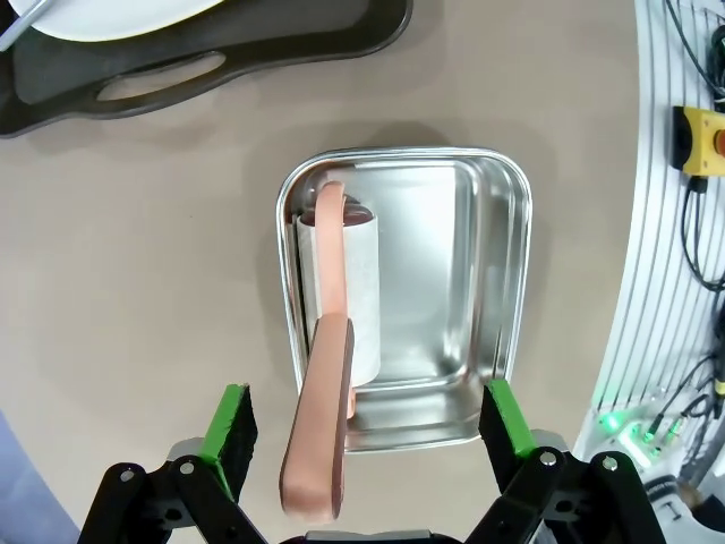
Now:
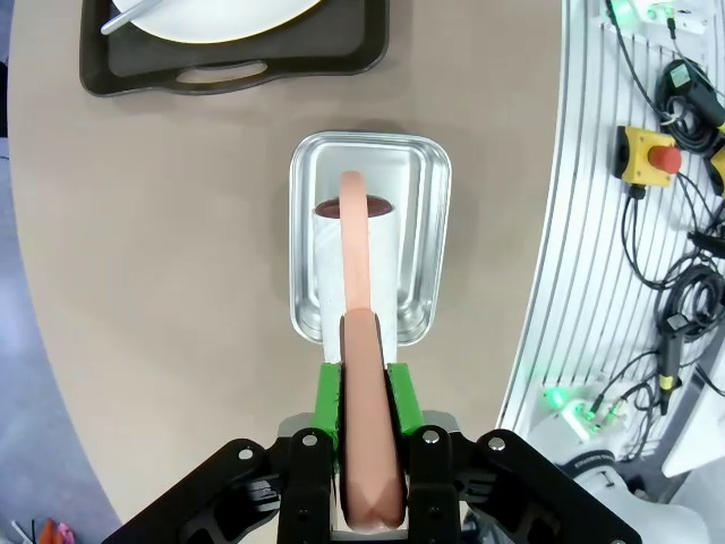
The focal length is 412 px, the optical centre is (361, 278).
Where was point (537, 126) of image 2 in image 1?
[618, 118]
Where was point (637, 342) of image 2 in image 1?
[694, 349]
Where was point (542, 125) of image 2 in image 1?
[624, 116]
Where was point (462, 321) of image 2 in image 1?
[528, 382]
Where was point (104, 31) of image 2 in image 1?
[1, 47]
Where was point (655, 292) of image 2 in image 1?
[713, 294]
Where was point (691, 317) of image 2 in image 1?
out of view
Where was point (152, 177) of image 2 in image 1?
[90, 238]
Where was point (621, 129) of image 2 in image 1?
[678, 110]
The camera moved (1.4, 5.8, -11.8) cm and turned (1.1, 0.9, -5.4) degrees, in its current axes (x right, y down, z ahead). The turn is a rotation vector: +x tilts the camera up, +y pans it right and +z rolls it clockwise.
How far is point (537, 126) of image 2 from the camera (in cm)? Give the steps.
Same point in image 1: (618, 118)
Lens distortion: too large to triangulate
Estimated depth ≈ 35.5 cm
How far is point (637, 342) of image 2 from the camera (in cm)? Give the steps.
Same point in image 1: (694, 349)
Lens distortion: too large to triangulate
Estimated depth ≈ 63.4 cm
